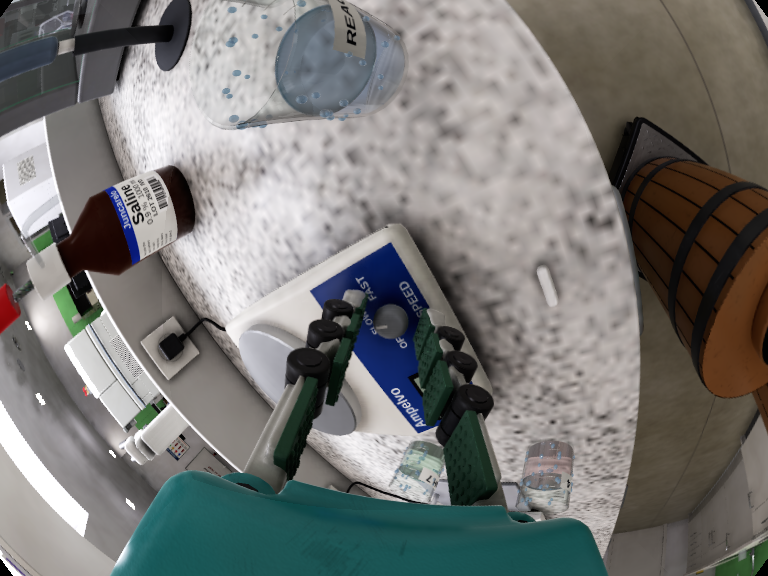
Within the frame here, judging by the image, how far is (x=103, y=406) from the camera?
3283mm

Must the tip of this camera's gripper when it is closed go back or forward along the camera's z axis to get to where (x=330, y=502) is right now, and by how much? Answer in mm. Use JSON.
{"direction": "back", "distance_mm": 110}

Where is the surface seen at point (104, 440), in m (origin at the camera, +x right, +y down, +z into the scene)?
(-5.545, 3.025, 3.020)

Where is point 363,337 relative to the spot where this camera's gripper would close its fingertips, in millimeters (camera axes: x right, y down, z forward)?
(-17, 9, 34)

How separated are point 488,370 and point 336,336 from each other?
163mm

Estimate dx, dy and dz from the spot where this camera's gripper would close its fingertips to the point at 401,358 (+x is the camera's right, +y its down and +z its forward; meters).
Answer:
(0.008, 0.024, 0.038)

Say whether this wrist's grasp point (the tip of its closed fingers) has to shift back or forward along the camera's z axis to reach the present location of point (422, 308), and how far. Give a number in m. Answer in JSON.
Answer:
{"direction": "forward", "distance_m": 0.025}

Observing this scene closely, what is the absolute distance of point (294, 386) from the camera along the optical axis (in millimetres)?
77

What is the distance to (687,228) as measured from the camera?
28.4 centimetres

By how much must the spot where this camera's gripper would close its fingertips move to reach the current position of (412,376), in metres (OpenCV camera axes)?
(0.016, 0.038, 0.041)

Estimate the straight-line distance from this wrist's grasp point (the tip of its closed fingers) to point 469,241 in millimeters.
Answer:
78

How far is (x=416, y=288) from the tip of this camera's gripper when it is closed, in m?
0.035

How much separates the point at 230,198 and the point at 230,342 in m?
0.288

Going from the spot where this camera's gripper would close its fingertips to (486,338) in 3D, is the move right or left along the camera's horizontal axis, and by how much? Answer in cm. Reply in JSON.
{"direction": "right", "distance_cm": 7.5}

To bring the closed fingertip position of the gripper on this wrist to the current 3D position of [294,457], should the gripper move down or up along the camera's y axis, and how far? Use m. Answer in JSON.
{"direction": "down", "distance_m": 0.021}

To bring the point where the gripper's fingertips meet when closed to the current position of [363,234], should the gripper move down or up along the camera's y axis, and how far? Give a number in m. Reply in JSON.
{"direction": "up", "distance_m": 0.063}

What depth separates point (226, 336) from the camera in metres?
0.434

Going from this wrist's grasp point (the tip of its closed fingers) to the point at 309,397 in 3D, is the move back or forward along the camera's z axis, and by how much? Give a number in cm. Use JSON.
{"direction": "back", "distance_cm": 7.3}

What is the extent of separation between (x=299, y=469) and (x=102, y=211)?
589mm

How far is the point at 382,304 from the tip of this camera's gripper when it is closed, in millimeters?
29
